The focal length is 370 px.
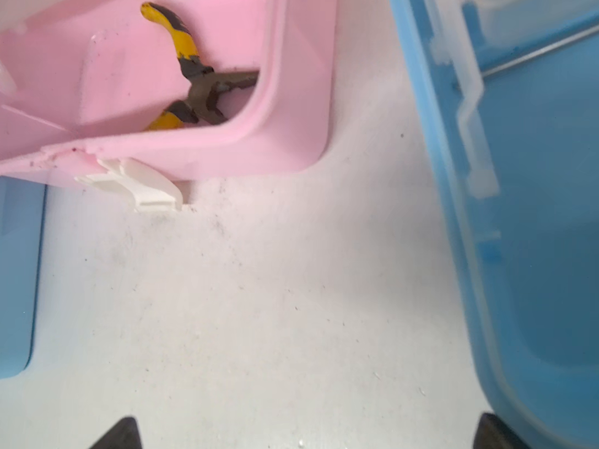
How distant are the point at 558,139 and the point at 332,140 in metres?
0.101

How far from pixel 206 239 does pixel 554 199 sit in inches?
7.18

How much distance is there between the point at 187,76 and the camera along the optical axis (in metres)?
0.245

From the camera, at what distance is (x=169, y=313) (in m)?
0.239

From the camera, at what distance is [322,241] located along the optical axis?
19.7 centimetres

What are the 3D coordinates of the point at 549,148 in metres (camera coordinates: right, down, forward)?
(0.103, -0.029, 0.156)

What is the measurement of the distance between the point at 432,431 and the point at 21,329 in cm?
31.8

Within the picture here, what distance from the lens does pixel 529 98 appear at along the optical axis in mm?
162

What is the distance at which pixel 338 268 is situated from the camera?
0.190 meters

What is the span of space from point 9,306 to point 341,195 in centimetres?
28.4

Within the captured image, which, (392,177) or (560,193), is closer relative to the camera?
(560,193)

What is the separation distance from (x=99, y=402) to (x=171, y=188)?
15.4 cm

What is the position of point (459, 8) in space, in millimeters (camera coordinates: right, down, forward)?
(39, -49, 92)

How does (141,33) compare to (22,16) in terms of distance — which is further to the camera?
(141,33)

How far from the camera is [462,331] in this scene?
16.1cm

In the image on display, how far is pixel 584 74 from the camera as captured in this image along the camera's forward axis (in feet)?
0.506

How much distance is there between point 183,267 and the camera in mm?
239

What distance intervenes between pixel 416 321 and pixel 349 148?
88 millimetres

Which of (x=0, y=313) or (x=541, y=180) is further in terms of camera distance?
(x=0, y=313)

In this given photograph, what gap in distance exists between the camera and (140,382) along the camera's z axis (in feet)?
0.791

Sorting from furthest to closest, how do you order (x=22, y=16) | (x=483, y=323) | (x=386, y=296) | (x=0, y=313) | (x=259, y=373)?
(x=0, y=313) → (x=22, y=16) → (x=259, y=373) → (x=386, y=296) → (x=483, y=323)

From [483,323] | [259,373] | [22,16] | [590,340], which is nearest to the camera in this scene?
[483,323]

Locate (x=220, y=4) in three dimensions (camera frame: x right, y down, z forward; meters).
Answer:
(-0.055, -0.142, 0.259)
